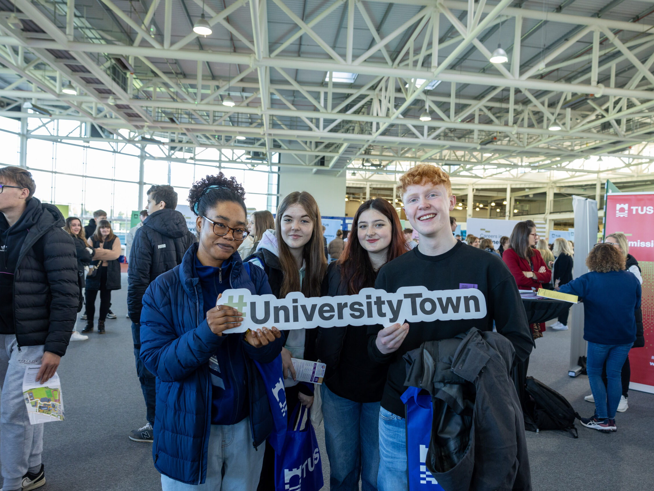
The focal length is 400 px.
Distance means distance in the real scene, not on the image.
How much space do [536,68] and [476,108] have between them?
14.8 feet

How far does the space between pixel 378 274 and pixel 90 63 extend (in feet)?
27.3

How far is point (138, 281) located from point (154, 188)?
749mm

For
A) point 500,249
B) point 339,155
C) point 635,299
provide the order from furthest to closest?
point 339,155
point 500,249
point 635,299

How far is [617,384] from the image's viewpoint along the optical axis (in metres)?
3.35

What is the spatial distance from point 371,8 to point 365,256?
7.19 meters

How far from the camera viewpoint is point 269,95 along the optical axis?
37.2 ft

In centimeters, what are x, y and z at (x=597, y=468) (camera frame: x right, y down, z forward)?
(191, 157, 280)

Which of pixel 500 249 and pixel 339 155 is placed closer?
pixel 500 249

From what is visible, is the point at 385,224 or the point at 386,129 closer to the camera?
the point at 385,224

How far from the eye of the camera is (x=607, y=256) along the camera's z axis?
3.40 meters

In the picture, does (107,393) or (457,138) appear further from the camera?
(457,138)

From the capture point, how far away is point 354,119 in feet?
33.6

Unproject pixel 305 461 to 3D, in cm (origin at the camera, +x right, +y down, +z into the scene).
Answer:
(-9, 90, 169)

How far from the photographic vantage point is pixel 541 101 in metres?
12.0

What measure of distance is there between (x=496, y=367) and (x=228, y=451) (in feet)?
2.95

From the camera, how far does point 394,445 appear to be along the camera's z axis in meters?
1.38

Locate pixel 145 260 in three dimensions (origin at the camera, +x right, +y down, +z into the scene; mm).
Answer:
(-1296, 105, 2926)

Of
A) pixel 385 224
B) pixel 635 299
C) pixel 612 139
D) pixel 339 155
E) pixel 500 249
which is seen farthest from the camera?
pixel 339 155

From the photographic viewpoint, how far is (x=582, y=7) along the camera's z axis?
7.08 metres

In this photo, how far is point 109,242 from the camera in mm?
6169

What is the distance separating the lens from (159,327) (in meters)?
1.30

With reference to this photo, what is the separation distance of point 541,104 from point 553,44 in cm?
361
